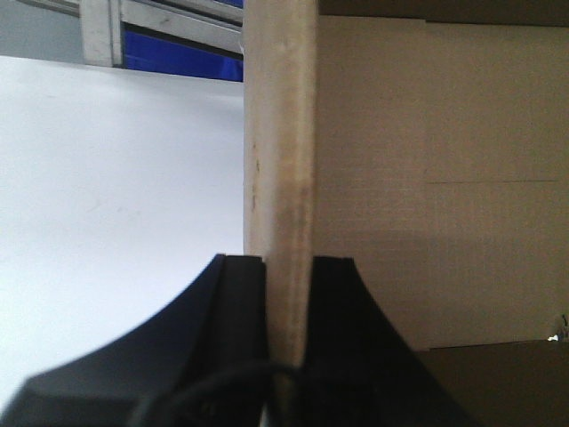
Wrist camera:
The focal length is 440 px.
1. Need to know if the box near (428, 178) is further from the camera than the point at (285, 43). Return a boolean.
True
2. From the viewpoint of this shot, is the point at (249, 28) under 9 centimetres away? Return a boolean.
False
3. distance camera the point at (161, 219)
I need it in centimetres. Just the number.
56.6
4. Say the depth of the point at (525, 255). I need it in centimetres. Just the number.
35.2
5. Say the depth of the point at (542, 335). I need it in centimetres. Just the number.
35.8
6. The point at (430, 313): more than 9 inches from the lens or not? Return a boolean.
True
